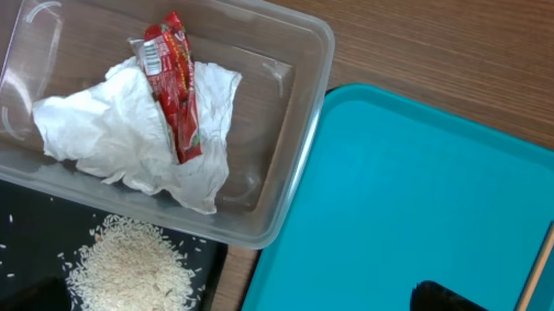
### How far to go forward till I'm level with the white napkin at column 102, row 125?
26.1 cm

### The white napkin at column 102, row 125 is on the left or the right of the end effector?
left

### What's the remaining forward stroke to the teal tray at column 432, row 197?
25.3 cm

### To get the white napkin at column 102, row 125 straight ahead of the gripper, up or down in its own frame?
down

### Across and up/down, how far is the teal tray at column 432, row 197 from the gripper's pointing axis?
20.0 cm right, 11.9 cm down

